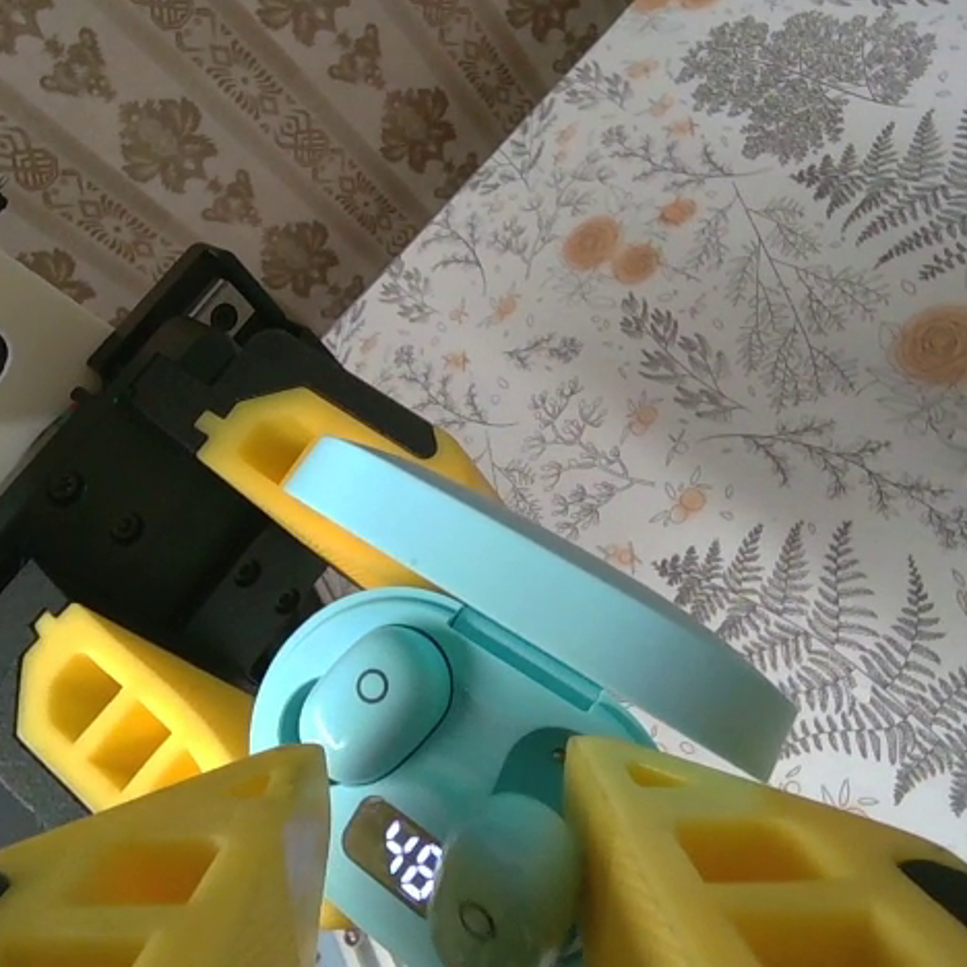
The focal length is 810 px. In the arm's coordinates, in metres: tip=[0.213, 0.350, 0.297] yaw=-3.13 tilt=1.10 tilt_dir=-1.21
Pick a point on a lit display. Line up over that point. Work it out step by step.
Lit display: pixel (391, 860)
Spot straight below the gripper: (471, 784)
Offset right in the picture ≈ -0.011 m
Offset up in the picture ≈ -0.008 m
Picture right, in the arm's axes = (cos(yaw), sin(yaw)) = (cos(-3.13), sin(-3.13)) = (-1.000, -0.012)
Picture up, in the arm's axes = (-sin(yaw), cos(yaw)) = (0.012, -1.000)
Move = offset right · picture right + offset up · picture up = -0.011 · (-1.000, -0.012) + (-0.008) · (0.012, -1.000) = (0.011, 0.008) m
Goal = tip + move = (0.213, 0.350) + (0.011, 0.008) = (0.224, 0.358) m
Distance to move = √(0.011² + 0.008²) = 0.014 m
Lined up before the move (within 0.02 m)? 0.014 < 0.02, so yes
